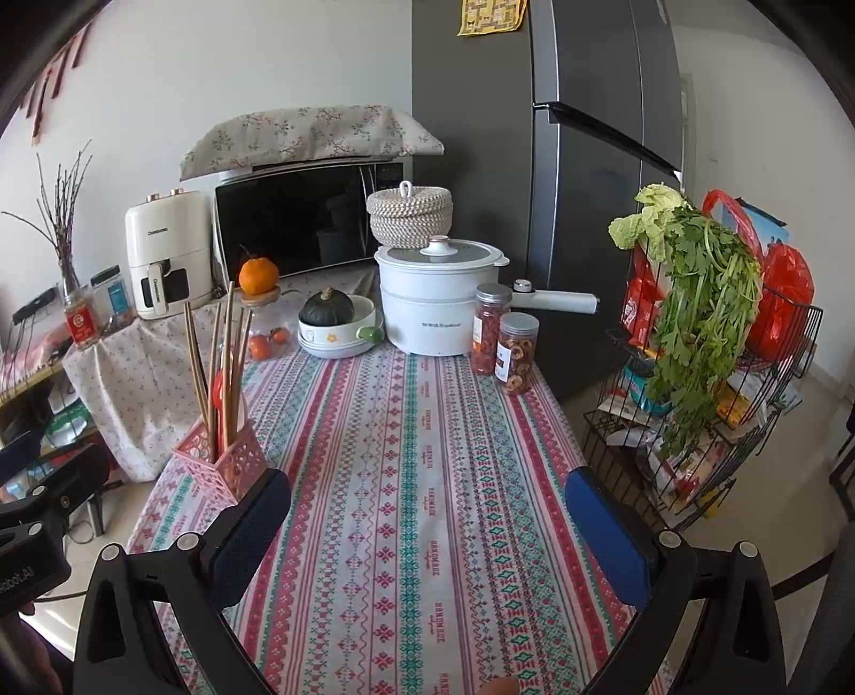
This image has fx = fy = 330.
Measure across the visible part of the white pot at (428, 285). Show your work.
Physical span ≈ 21.7 cm
Edge pixels: (438, 236), (456, 354)
Span in pixels = √((456 - 438)² + (354 - 236)²) = 119 px
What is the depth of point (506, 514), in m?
0.33
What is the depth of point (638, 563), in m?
0.06
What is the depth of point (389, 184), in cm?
68.6
